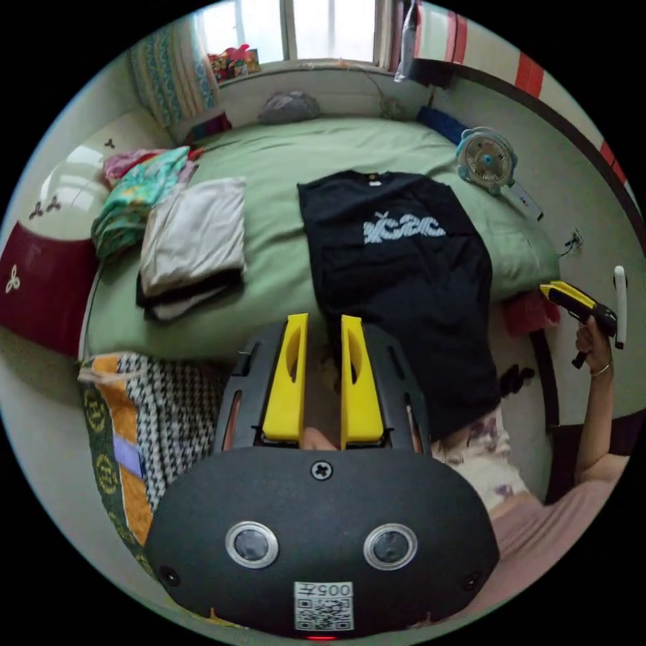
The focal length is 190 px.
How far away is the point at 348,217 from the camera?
405mm

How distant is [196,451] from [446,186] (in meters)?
1.090

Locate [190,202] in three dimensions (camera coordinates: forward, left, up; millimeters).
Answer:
(311, 312, 288)

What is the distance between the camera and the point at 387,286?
36.1cm

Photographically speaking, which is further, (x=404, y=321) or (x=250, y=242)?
(x=250, y=242)

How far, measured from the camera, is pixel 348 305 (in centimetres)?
35.9

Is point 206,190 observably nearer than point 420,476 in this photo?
No

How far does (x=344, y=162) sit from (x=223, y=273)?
54.3 centimetres

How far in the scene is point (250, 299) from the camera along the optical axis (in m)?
0.356

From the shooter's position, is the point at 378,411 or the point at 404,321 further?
the point at 404,321

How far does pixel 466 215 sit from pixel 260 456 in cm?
67.7

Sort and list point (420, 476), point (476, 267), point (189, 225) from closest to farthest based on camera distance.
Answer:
1. point (420, 476)
2. point (189, 225)
3. point (476, 267)

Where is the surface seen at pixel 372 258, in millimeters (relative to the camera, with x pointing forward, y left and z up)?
(373, -97, 145)

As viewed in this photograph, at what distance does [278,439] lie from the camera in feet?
0.204

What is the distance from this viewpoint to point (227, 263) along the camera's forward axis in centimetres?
31.4

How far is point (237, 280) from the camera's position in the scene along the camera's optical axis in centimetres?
34.9

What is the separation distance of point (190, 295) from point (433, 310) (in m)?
0.494

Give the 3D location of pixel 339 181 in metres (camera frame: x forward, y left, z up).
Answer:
(0.452, -0.039, 0.426)

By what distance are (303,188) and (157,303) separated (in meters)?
0.462

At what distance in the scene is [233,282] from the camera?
1.141 ft

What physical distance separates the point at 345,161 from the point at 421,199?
0.297 m

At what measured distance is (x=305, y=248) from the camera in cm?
38.6

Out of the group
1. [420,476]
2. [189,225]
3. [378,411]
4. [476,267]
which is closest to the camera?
[420,476]
